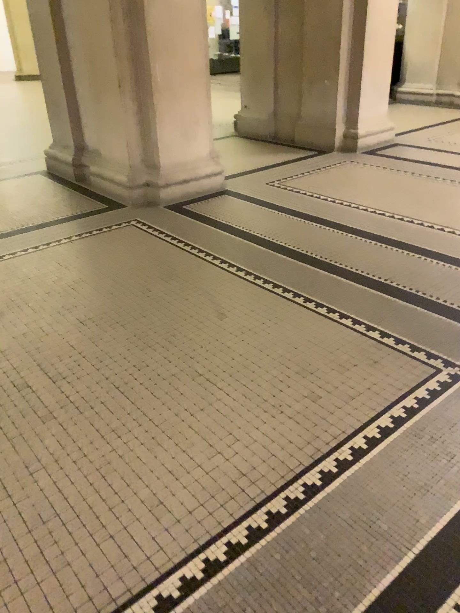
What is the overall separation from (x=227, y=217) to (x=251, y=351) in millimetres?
1848

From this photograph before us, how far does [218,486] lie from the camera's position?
163 cm

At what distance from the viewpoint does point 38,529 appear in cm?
152

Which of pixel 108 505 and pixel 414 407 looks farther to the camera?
pixel 414 407

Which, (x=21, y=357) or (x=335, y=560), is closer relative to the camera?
(x=335, y=560)

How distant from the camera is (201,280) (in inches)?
118

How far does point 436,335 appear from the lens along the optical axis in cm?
234

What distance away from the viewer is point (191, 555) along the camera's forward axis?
4.62 feet

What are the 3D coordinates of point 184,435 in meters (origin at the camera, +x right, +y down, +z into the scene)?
(-0.16, 0.50, 1.85)

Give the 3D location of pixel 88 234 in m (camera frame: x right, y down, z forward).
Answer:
(-1.04, -0.48, 3.74)

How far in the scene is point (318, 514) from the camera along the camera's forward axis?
5.01ft

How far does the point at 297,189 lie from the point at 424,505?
3.38 m

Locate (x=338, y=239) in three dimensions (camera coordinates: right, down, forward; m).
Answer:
(0.74, -0.41, 3.46)

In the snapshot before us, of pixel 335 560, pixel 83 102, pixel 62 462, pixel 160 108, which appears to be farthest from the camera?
pixel 83 102

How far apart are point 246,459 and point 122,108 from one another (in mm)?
3269

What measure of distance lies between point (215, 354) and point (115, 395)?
1.60 feet

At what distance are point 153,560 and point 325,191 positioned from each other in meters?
3.60

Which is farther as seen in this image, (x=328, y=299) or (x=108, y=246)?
(x=108, y=246)

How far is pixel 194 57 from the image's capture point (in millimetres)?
4141

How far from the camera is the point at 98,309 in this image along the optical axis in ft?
8.92

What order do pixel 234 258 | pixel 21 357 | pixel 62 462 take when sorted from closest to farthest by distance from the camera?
pixel 62 462, pixel 21 357, pixel 234 258

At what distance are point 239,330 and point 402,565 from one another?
1.31 meters

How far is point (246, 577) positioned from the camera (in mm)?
1354
